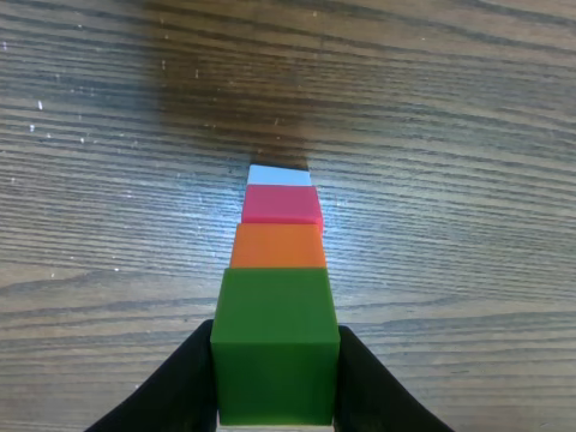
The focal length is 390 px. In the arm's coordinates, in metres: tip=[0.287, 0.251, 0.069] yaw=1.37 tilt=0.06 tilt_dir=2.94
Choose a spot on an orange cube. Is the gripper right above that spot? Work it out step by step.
Orange cube: at (277, 245)
Where the gripper would land: (274, 340)
Gap right in the image ≈ 0.000 m
Gap up in the image ≈ 0.019 m
Image right, in the arm's axes = (cos(yaw), sin(yaw)) = (cos(1.37), sin(1.37)) = (0.199, 0.980)
Image up, in the arm's axes = (-sin(yaw), cos(yaw)) = (-0.980, 0.199)
Move = gap right × image right + gap up × image up = 0.000 × (0.199, 0.980) + 0.019 × (-0.980, 0.199) = (-0.019, 0.004) m
Target = tip + move = (0.287, 0.251) + (-0.019, 0.004) = (0.268, 0.255) m
Length of the move = √((-0.019)² + 0.004²) = 0.019 m
Lined up (within 0.02 m)? 0.019 < 0.02, so yes
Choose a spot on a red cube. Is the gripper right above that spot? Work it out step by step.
Red cube: at (281, 205)
Where the gripper would land: (274, 340)
Gap right in the image ≈ 0.001 m
Gap up in the image ≈ 0.022 m
Image right, in the arm's axes = (cos(yaw), sin(yaw)) = (cos(1.37), sin(1.37)) = (0.199, 0.980)
Image up, in the arm's axes = (-sin(yaw), cos(yaw)) = (-0.980, 0.199)
Move = gap right × image right + gap up × image up = 0.001 × (0.199, 0.980) + 0.022 × (-0.980, 0.199) = (-0.021, 0.005) m
Target = tip + move = (0.287, 0.251) + (-0.021, 0.005) = (0.266, 0.256) m
Length of the move = √((-0.021)² + 0.005²) = 0.022 m
Lined up (within 0.02 m)? 0.022 ≥ 0.02, so no
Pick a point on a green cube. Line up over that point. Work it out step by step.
Green cube: at (275, 315)
Where the gripper would land: (274, 340)
Gap right in the image ≈ 0.001 m
Gap up in the image ≈ 0.017 m
Image right, in the arm's axes = (cos(yaw), sin(yaw)) = (cos(1.37), sin(1.37)) = (0.199, 0.980)
Image up, in the arm's axes = (-sin(yaw), cos(yaw)) = (-0.980, 0.199)
Move = gap right × image right + gap up × image up = 0.001 × (0.199, 0.980) + 0.017 × (-0.980, 0.199) = (-0.016, 0.004) m
Target = tip + move = (0.287, 0.251) + (-0.016, 0.004) = (0.271, 0.255) m
Length of the move = √((-0.016)² + 0.004²) = 0.016 m
Lined up to begin with (within 0.02 m)? 0.016 < 0.02, so yes
